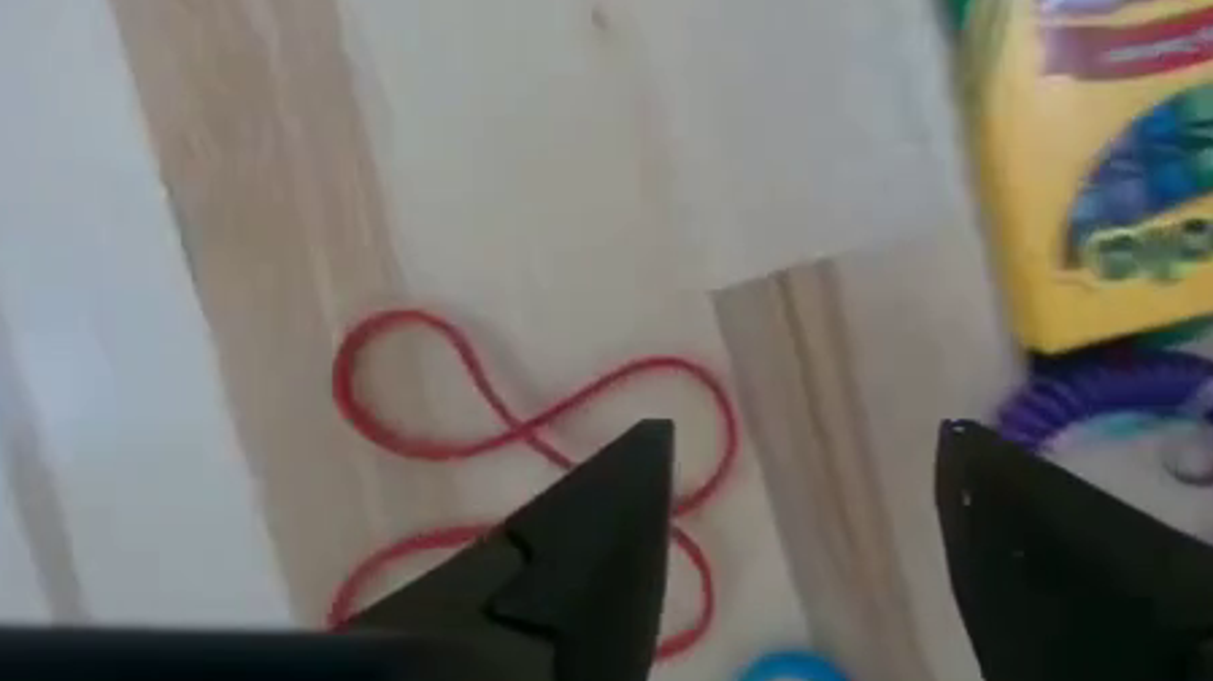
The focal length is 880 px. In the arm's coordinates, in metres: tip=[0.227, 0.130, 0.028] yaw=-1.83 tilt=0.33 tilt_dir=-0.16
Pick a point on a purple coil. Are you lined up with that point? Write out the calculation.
Purple coil: at (1168, 382)
Spot straight below the gripper: (791, 399)
Error right in the image: about 0.063 m
Error up in the image: about 0.004 m
Image right, in the arm's axes = (cos(yaw), sin(yaw)) = (cos(-1.83), sin(-1.83)) = (-0.256, -0.967)
Image up, in the arm's axes = (-sin(yaw), cos(yaw)) = (0.967, -0.256)
Move = error right * image right + error up * image up = 0.063 * (-0.256, -0.967) + 0.004 * (0.967, -0.256) = (-0.012, -0.062) m
New position = tip + move = (0.227, 0.130) + (-0.012, -0.062) = (0.215, 0.068) m
Distance to move = sqrt((-0.012)^2 + (-0.062)^2) = 0.063 m
Lined up (within 0.02 m)? 0.063 >= 0.02, so no
